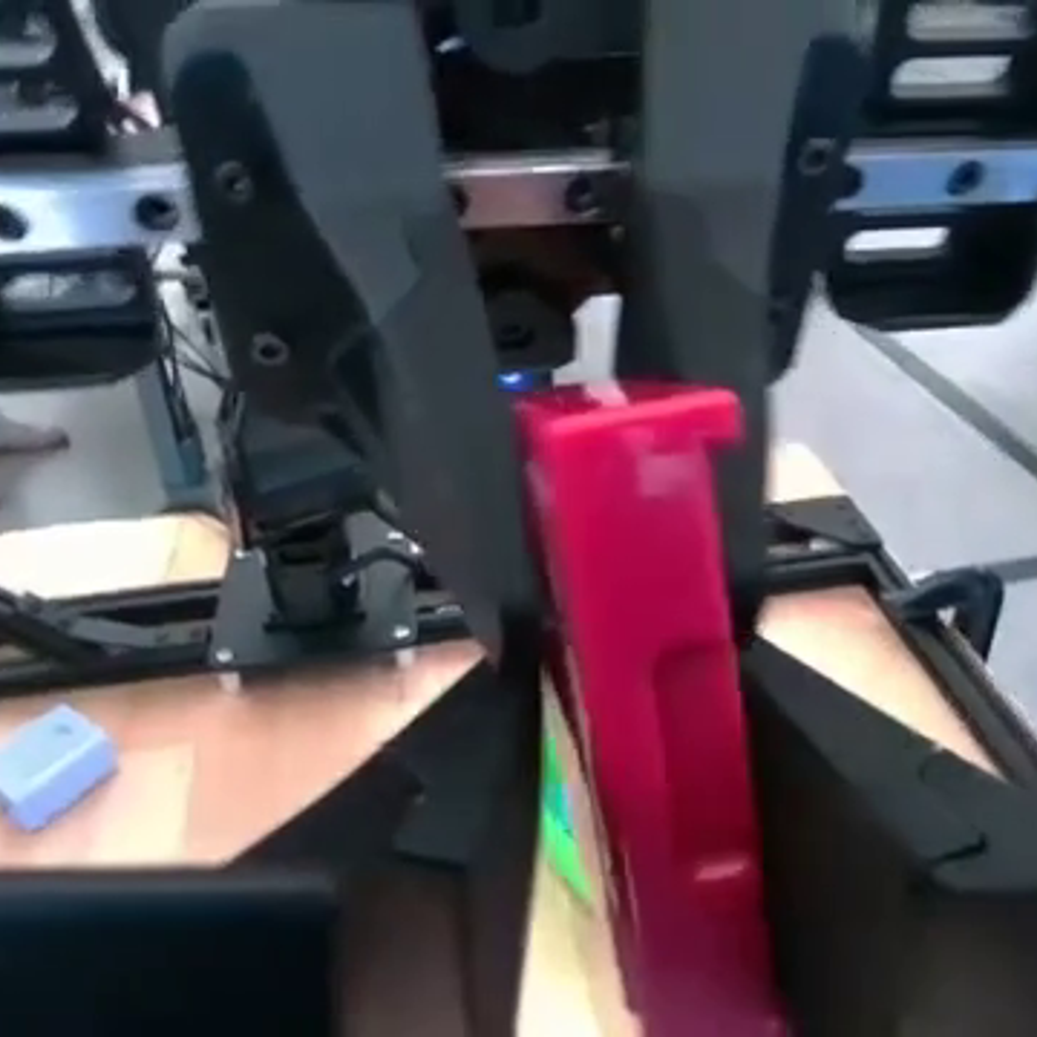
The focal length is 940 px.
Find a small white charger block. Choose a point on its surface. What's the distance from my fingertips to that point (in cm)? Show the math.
Where the fingertips would meet: pixel (644, 675), depth ≈ 10.9 cm
Small white charger block: pixel (53, 761), depth ≈ 49.1 cm
Ahead = object depth − fingertip depth = 49.1 − 10.9 = 38.2 cm
Right of the fingertips ≈ -27.5 cm
Down from the fingertips ≈ 11.1 cm
Distance = √(ahead² + right² + down²) = √(38.2² + (-27.5)² + 11.1²) = 48.4 cm
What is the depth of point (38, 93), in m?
0.13
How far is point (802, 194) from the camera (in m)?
0.13
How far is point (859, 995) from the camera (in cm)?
7.0
